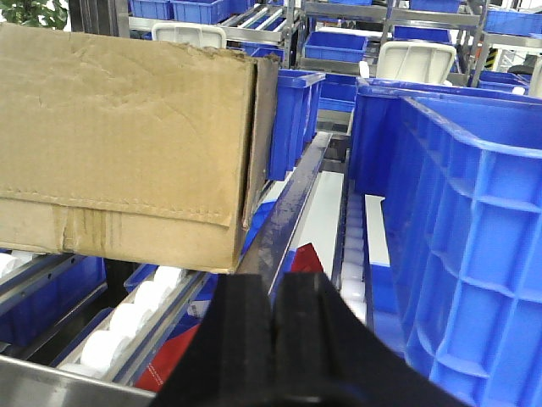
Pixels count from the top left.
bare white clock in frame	no
